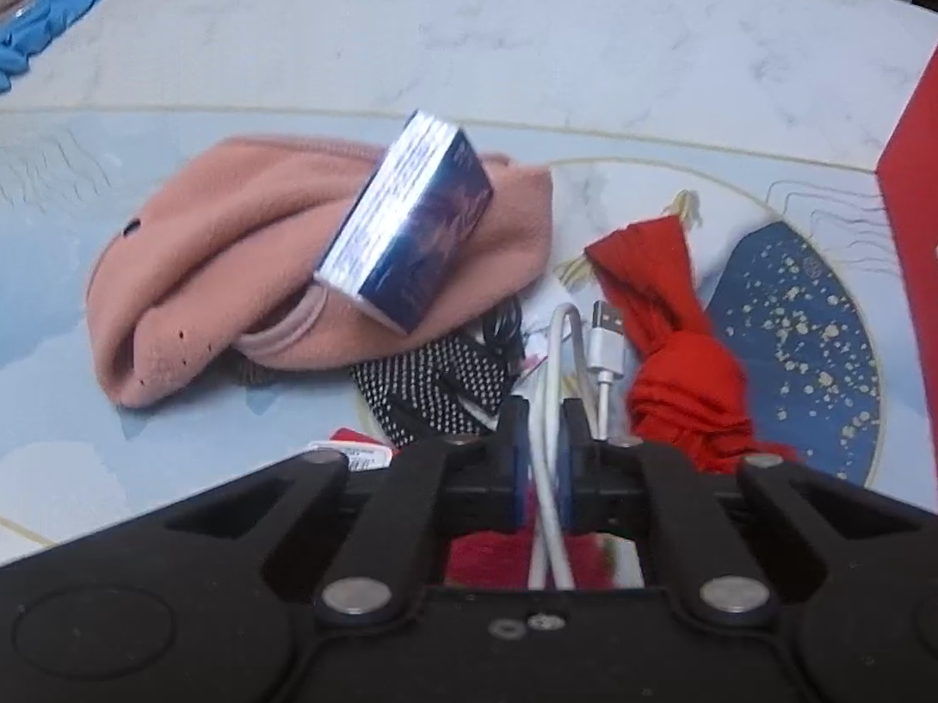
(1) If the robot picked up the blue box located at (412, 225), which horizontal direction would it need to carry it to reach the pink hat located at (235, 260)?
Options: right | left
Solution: left
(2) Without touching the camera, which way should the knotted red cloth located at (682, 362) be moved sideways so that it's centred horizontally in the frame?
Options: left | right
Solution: left
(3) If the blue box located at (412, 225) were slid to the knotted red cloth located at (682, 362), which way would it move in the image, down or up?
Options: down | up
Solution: down
